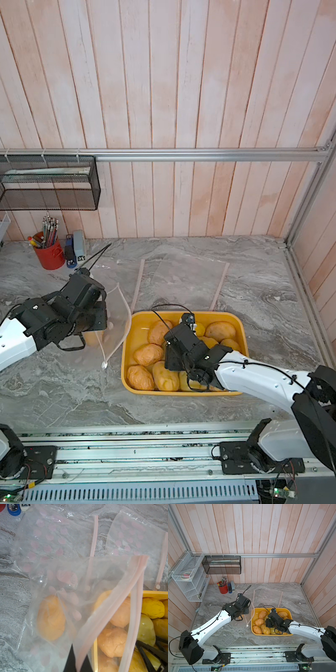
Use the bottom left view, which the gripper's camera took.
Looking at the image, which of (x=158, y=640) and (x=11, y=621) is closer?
(x=11, y=621)

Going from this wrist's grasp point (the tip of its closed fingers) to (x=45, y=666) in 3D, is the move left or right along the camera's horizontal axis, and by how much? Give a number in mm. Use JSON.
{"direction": "left", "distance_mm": 94}

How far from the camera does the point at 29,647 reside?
232 millimetres

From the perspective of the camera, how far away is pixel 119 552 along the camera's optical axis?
351 mm

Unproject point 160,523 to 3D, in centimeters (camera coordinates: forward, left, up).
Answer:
(43.0, -32.4, 25.7)

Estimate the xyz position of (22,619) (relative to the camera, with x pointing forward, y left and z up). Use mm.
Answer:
(239, 166, -80)

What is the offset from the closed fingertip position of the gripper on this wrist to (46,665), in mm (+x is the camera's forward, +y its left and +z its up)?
(140, 91, -136)

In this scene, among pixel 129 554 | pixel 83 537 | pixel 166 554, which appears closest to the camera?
pixel 83 537

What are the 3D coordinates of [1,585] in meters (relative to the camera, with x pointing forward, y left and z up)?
(0.243, 0.226, 0.005)

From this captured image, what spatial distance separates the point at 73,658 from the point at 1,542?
1.151ft

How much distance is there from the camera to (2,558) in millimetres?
256

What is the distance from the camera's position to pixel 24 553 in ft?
0.893

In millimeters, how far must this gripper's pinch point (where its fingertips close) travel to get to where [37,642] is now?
203

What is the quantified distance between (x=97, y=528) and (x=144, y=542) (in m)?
0.192

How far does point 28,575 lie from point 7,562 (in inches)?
2.79

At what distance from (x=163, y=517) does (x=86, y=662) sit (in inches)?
23.91

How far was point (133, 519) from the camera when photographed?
39.5cm

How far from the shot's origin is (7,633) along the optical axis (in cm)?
22.5

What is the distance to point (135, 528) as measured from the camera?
38.9cm

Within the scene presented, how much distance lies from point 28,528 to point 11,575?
0.151m

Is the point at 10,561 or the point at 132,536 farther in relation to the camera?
the point at 132,536

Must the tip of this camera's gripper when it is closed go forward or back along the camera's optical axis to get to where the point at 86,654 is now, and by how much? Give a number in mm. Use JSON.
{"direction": "back", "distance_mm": 22}

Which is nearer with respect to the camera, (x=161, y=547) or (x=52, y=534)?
(x=52, y=534)

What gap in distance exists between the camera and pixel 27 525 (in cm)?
29.1

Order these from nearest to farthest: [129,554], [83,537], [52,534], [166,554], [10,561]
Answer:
1. [10,561]
2. [52,534]
3. [83,537]
4. [129,554]
5. [166,554]

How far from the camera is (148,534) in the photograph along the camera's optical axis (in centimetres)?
39.6

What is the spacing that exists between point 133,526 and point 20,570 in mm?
436
